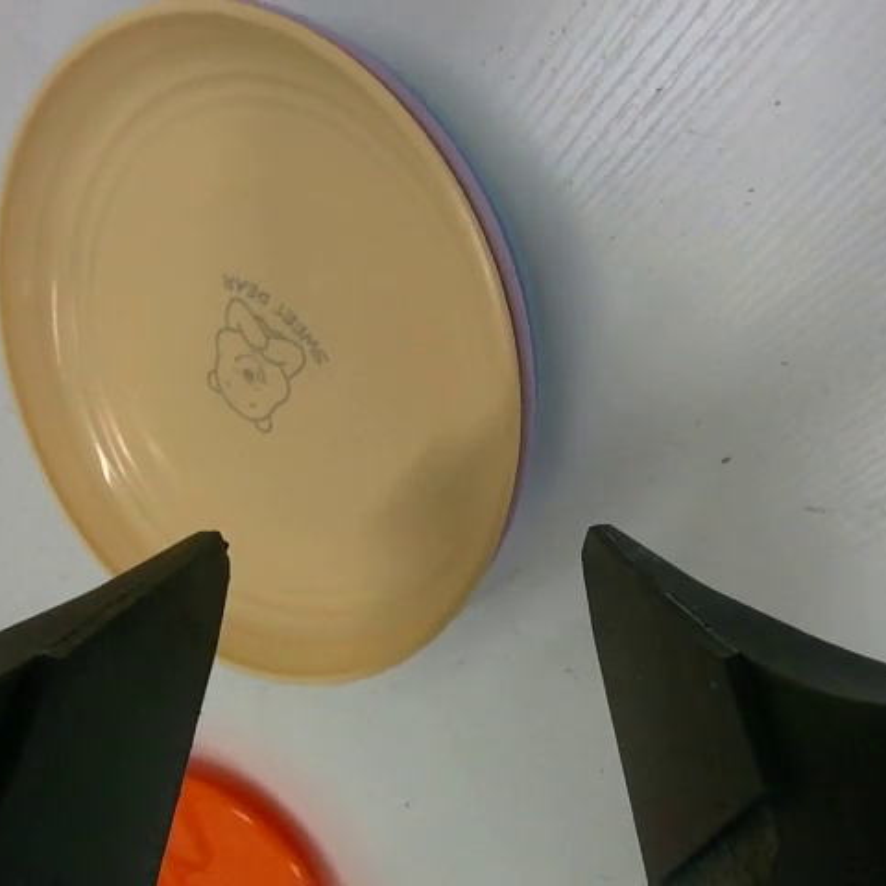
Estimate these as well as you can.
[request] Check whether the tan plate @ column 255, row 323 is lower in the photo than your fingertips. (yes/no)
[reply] No
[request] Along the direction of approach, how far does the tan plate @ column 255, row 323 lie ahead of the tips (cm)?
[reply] 10.1 centimeters
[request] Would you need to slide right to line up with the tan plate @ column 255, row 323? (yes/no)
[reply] No
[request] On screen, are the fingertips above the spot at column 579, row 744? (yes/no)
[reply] Yes
